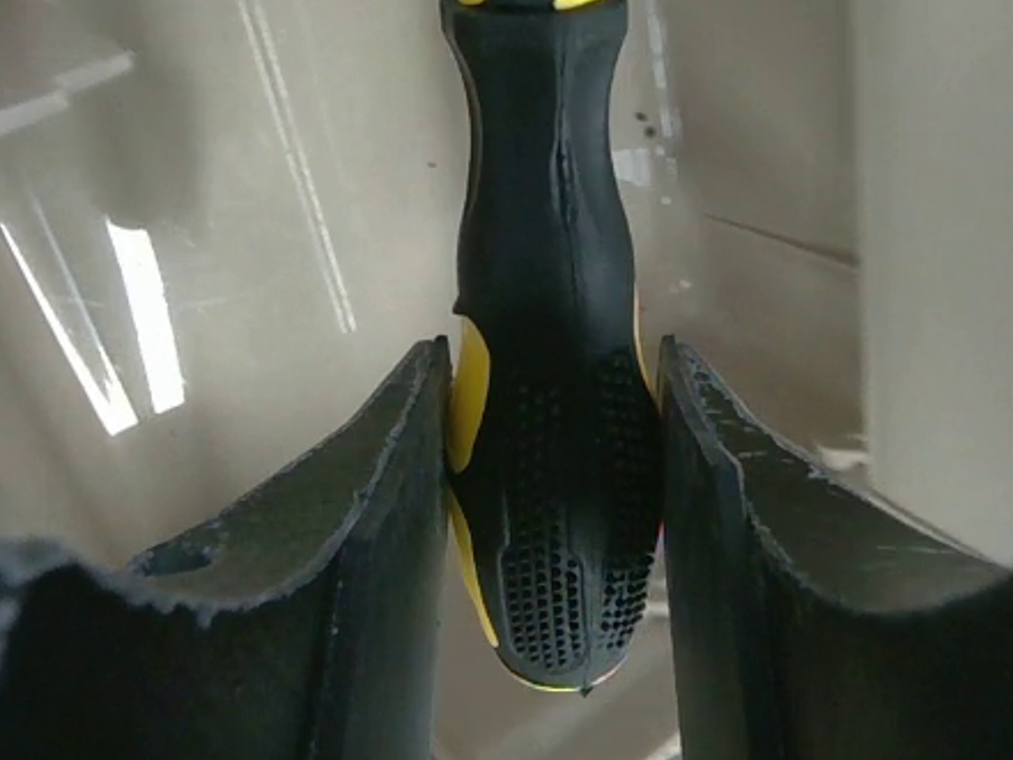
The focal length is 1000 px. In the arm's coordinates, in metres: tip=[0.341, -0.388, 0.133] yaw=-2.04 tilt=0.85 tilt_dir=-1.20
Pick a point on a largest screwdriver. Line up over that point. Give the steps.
Largest screwdriver: at (552, 425)
Going straight down, the gripper lands at: (276, 216)
Gap right in the image: about -0.017 m (as if seen from straight overhead; perspective puts the point's pixel right of the landing spot)
Gap up in the image: about 0.004 m
Image right, in the arm's axes = (cos(yaw), sin(yaw)) = (cos(-2.04), sin(-2.04)) = (-0.452, -0.892)
Image up, in the arm's axes = (-sin(yaw), cos(yaw)) = (0.892, -0.452)
Move = gap right * image right + gap up * image up = -0.017 * (-0.452, -0.892) + 0.004 * (0.892, -0.452) = (0.011, 0.013) m
Goal = tip + move = (0.341, -0.388) + (0.011, 0.013) = (0.352, -0.375) m
Distance to move = sqrt(0.011^2 + 0.013^2) = 0.017 m
Already lined up (within 0.02 m)? 0.017 < 0.02, so yes
